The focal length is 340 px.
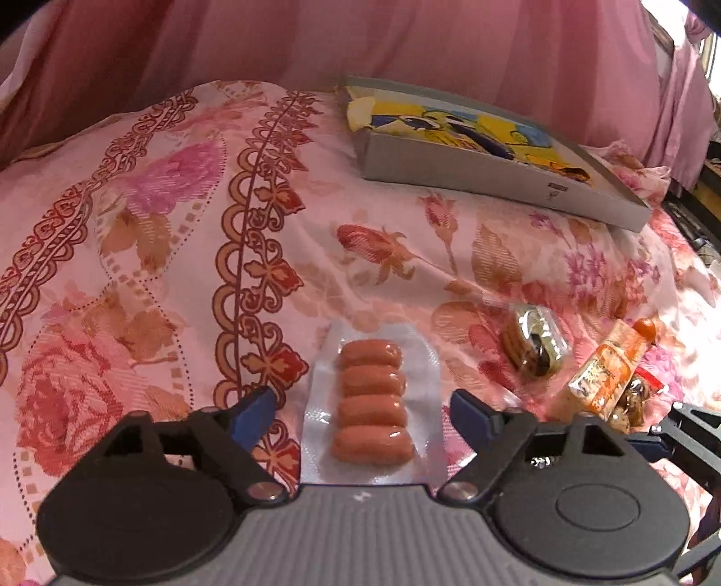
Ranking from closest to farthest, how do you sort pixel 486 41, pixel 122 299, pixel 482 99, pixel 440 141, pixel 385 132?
1. pixel 122 299
2. pixel 385 132
3. pixel 440 141
4. pixel 486 41
5. pixel 482 99

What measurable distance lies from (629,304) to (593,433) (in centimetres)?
30.8

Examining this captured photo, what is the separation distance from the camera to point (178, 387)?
0.448 feet

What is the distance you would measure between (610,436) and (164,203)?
0.779 feet

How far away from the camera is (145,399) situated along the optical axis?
125 mm

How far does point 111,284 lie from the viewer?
0.155 meters

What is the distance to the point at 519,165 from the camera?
0.725 feet

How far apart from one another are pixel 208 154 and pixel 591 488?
9.96 inches

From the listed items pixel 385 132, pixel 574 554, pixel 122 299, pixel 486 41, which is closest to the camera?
pixel 574 554

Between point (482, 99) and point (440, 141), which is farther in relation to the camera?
point (482, 99)

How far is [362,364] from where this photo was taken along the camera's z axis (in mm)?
164

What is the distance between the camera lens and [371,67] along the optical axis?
457 millimetres

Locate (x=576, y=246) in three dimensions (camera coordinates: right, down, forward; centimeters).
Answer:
(18.7, -5.8, 24.8)

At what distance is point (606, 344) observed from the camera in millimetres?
195

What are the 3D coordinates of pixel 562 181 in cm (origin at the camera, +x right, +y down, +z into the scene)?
(16.9, -11.2, 23.3)

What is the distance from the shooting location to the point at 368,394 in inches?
6.05

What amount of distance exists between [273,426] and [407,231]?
0.143 m

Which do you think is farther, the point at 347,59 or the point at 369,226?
the point at 347,59

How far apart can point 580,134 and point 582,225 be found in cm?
36.6

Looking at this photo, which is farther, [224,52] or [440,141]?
[224,52]

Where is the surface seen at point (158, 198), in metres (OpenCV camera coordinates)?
(-0.128, -0.071, 0.172)

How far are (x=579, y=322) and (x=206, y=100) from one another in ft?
1.549

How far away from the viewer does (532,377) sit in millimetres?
185
